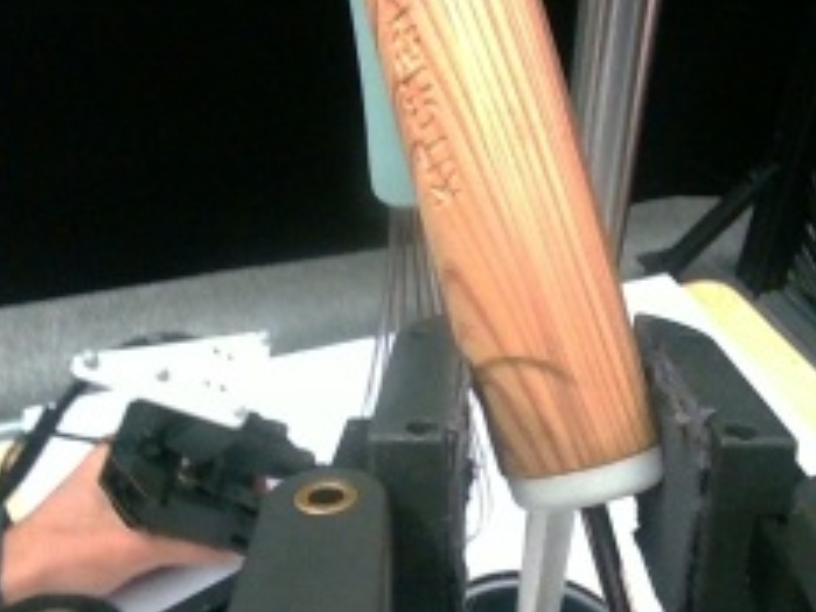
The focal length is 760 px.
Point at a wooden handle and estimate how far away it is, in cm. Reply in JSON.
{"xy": [537, 312], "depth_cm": 9.3}
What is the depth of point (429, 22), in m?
0.091
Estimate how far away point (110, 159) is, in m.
1.214
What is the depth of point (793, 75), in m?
1.353
